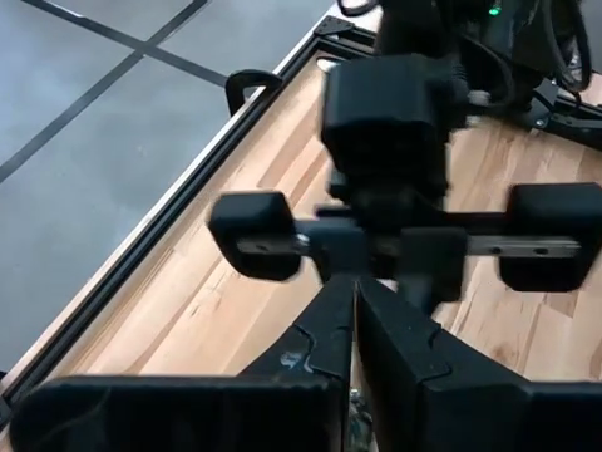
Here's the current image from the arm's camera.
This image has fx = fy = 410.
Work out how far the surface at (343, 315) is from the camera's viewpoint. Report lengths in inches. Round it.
Close to 3 inches.
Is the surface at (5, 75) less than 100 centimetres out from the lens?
No.
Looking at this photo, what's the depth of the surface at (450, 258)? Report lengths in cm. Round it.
The camera is 18 centimetres from the surface at (450, 258).
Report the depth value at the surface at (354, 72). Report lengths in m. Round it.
0.18 metres, roughly.
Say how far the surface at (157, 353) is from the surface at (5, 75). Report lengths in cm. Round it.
Approximately 224 centimetres.
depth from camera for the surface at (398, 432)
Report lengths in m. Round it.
Estimated at 0.07 metres.
